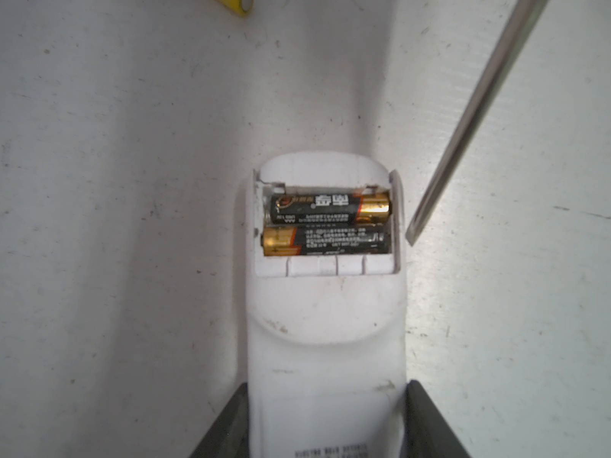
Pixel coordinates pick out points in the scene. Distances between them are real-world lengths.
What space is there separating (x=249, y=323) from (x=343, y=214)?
0.153 feet

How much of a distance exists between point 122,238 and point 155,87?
6.1 centimetres

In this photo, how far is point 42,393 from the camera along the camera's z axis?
0.101m

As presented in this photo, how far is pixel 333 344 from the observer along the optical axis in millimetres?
80

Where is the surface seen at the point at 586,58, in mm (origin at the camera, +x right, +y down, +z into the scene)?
(122, -70, 112)

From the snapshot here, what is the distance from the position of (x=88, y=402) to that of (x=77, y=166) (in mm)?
88

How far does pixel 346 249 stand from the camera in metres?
0.088

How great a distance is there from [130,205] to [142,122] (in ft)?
0.109

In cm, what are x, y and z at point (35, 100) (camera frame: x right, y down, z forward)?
(-11.2, -4.9, 11.8)

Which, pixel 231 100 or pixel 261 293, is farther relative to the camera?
pixel 231 100

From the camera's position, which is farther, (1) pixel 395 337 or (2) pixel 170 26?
(2) pixel 170 26

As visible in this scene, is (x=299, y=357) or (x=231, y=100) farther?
(x=231, y=100)

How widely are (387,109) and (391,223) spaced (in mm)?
51

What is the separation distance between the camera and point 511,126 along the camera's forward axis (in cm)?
10.9

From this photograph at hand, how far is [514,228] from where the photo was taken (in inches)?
4.05

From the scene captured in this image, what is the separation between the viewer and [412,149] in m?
0.109

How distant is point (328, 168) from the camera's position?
0.092 m

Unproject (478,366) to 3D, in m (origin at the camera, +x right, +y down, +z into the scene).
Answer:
(0.069, 0.051, 0.096)

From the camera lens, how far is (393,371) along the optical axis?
0.265 ft

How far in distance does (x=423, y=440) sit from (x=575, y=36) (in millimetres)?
166

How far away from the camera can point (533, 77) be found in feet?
0.365
